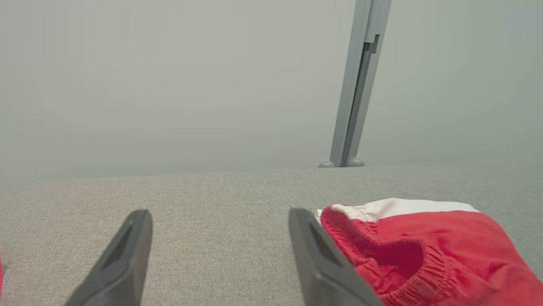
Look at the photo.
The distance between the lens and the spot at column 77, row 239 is 30.0 cm.
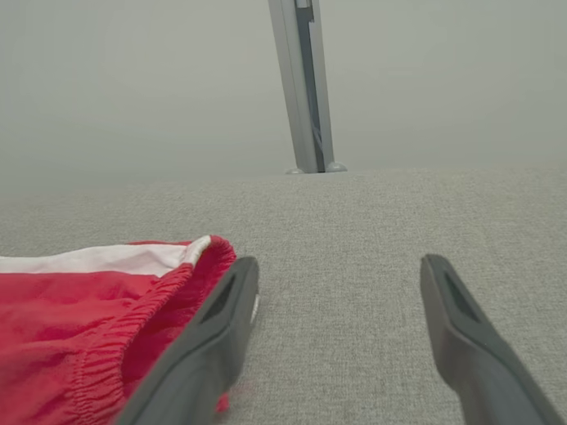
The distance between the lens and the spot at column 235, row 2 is 60.5 cm.
